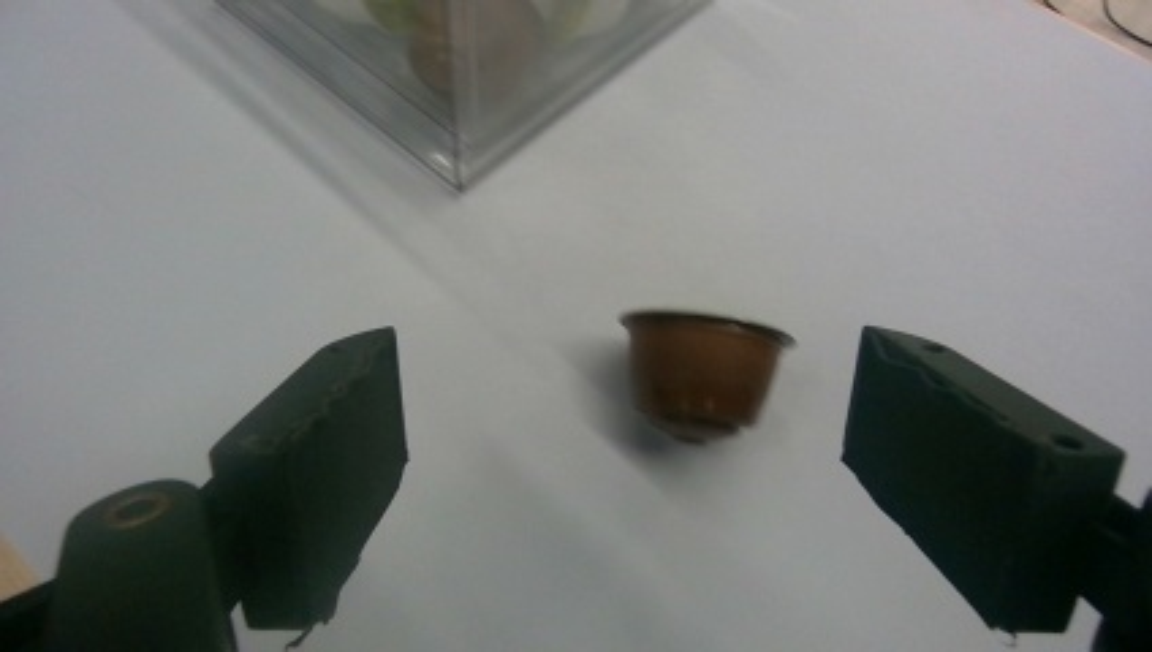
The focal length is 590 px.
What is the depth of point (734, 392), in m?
0.167
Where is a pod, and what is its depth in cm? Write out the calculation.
Pixel: (707, 370)
Opposite edges: (631, 371), (769, 385)
Span in the image = √((769 − 631)² + (385 − 371)²) = 139 px
Physical span ≈ 4.0 cm
Distance from the camera = focal length × physical span / span in the image = 590 × 4.0 / 139 = 17.0 cm
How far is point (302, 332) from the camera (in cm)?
19.6
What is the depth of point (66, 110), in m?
0.226
